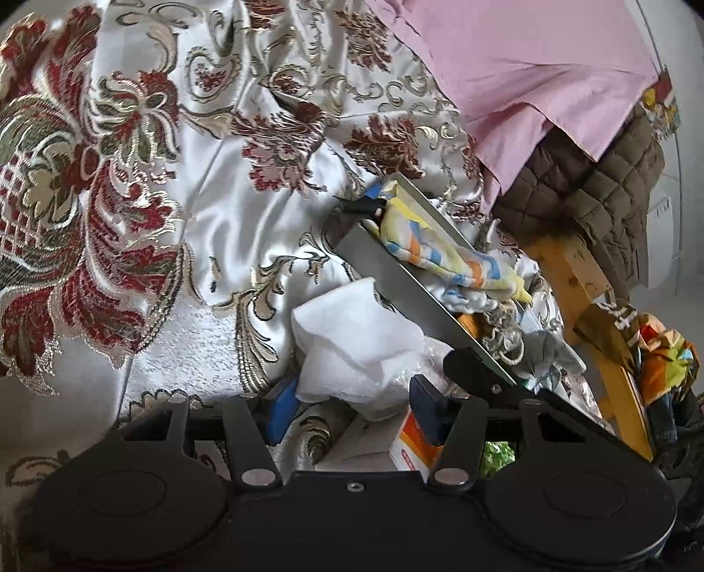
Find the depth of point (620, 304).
Point (620, 304) sits about 57.5 cm away.
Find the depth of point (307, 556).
Point (307, 556) sits about 4.0 cm away.
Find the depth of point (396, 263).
Point (396, 263) sits about 27.6 cm away.
